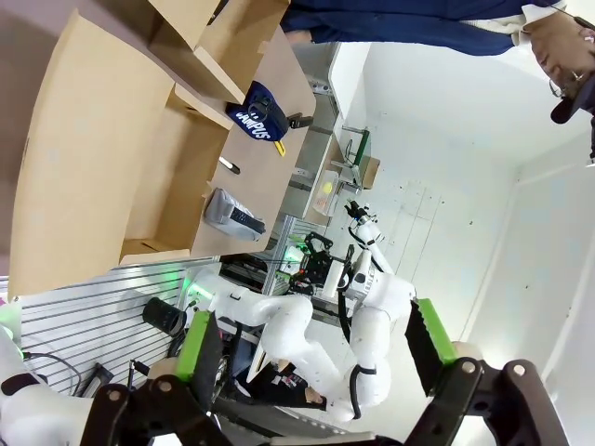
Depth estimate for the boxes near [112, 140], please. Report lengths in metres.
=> ~0.30 m
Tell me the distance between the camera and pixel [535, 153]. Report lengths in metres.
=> ~2.99 m
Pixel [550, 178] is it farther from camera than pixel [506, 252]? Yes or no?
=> No
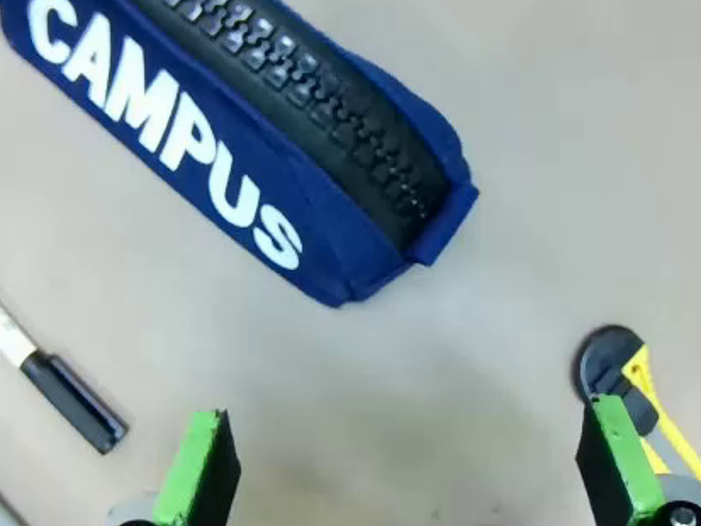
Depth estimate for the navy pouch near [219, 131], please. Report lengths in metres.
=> ~0.20 m
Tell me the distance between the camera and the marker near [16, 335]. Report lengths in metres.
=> ~0.23 m
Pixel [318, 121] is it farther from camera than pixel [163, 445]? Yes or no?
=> No
